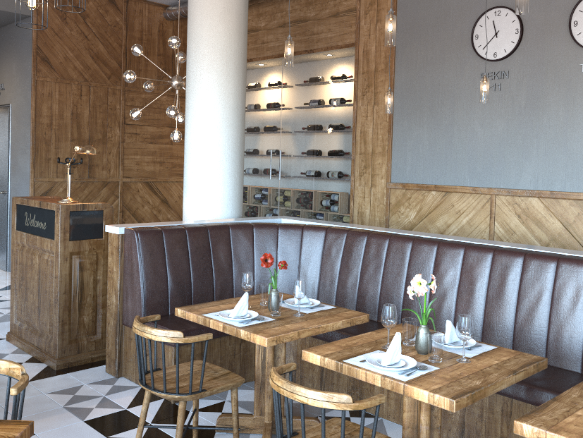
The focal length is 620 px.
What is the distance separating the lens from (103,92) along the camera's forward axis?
8.96 meters

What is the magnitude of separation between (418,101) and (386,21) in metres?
2.80

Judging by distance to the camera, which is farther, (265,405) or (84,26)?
(84,26)

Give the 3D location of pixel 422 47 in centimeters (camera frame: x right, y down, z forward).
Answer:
(150, -195, 703)

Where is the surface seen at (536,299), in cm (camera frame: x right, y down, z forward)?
(152, 50, 392)

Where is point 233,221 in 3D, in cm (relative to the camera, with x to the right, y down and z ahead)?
(-51, 2, 549)

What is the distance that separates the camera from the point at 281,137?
880 centimetres

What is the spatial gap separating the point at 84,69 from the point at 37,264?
4381mm

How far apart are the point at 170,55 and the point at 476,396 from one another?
8234mm

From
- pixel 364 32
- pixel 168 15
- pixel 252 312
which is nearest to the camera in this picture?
pixel 252 312

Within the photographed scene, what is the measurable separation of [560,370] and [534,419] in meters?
1.56

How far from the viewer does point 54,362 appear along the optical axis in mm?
4984

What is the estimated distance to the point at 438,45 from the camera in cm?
688

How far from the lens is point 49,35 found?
8.33 meters

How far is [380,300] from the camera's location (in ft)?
15.6

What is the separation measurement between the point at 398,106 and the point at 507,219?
1854 mm

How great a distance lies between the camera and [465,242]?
4.43 m

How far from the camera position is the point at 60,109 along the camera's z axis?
854cm

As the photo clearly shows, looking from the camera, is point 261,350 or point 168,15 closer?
point 261,350

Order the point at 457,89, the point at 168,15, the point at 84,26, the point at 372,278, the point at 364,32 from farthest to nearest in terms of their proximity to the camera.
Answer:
the point at 168,15
the point at 84,26
the point at 364,32
the point at 457,89
the point at 372,278

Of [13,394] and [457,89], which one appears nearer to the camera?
[13,394]

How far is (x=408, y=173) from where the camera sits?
23.8ft

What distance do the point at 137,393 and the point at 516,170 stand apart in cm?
419
